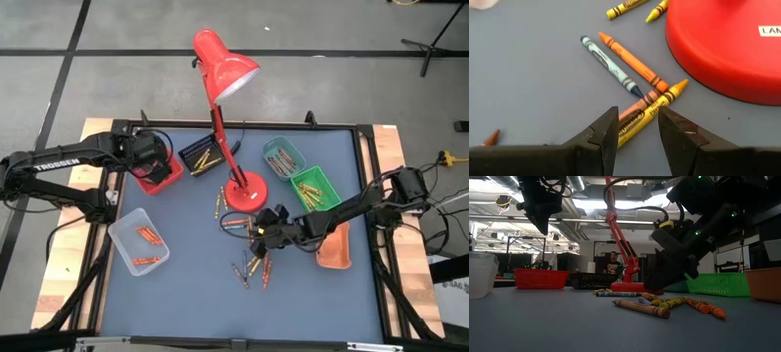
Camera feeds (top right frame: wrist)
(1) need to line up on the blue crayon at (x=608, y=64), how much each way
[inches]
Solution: 1.0 to the left, 1.0 up
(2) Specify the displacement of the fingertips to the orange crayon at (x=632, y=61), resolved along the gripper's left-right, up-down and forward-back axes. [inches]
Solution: 0.1 to the left, 1.1 up, 1.8 forward
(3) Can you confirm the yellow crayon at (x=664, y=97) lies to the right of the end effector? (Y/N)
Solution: Y.
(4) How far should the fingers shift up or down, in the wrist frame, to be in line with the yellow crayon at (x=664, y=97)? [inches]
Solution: 0.2 up
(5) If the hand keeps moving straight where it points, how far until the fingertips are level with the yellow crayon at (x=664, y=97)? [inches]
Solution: 0.6
